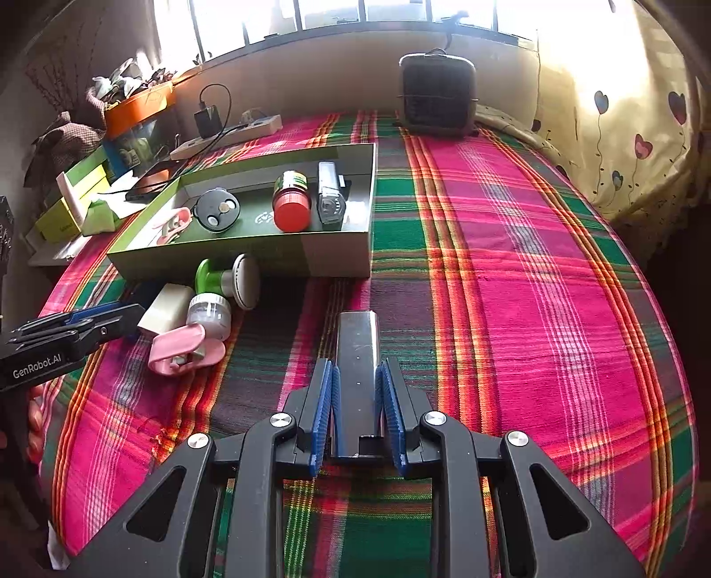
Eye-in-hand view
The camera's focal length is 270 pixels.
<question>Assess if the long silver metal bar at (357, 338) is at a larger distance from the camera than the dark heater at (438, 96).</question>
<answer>no</answer>
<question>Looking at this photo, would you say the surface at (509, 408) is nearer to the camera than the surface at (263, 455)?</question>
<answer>no</answer>
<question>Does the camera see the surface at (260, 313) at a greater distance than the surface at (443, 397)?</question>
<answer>yes</answer>
